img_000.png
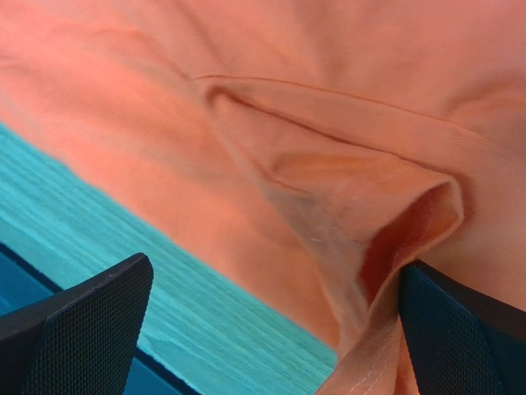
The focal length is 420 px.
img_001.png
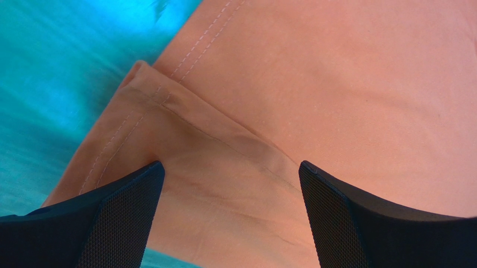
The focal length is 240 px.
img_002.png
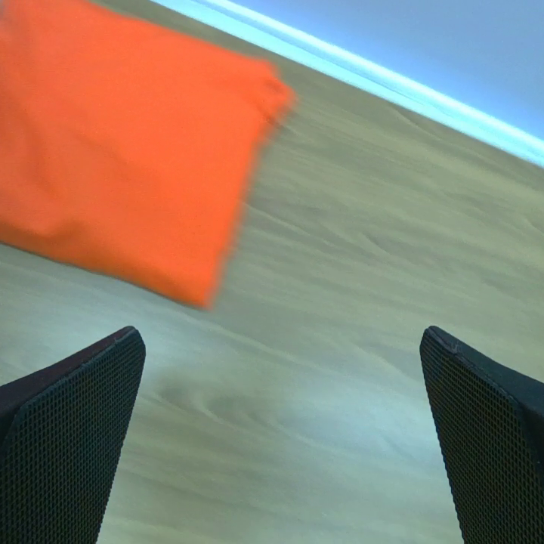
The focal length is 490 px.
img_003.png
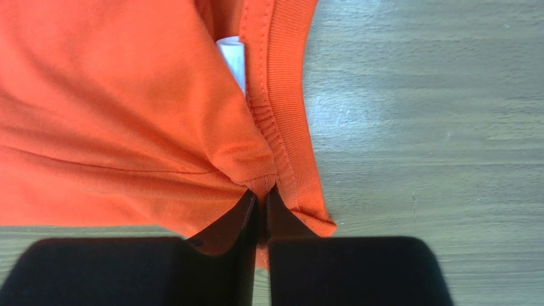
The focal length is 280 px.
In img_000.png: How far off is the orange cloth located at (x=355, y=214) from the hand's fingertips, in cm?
3.5 centimeters.
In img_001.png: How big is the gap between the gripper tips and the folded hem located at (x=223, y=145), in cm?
1.7 centimeters.
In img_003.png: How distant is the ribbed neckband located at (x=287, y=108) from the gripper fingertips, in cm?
4.7 centimeters.
